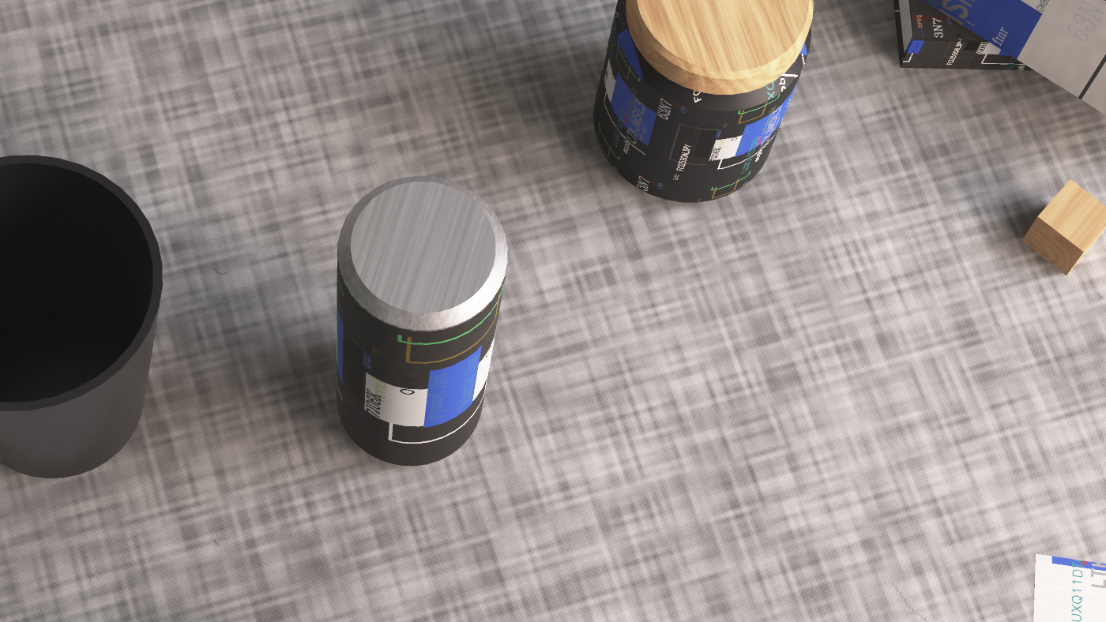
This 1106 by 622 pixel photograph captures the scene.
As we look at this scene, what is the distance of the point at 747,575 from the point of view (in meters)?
0.796

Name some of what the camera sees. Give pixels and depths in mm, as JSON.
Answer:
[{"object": "block", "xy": [1067, 227], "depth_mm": 839}]

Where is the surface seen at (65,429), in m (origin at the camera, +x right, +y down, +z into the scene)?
(-0.158, 0.039, 0.722)

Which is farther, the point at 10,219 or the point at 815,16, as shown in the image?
the point at 815,16

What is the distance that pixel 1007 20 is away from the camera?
33.46 inches

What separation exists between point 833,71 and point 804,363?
12.7 centimetres

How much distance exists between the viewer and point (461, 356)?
711 millimetres

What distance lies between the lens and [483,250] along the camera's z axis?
689mm

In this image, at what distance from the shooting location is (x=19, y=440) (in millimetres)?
727

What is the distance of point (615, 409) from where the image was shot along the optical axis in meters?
0.817

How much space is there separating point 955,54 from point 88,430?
37.1cm

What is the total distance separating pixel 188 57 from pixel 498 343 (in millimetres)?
167

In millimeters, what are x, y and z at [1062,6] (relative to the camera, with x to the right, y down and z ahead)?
(189, -113, 824)

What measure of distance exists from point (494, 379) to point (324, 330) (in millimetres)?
65

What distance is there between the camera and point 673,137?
803 mm

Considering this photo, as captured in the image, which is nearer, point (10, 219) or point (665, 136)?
point (10, 219)

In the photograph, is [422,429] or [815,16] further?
[815,16]

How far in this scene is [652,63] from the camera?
775 millimetres
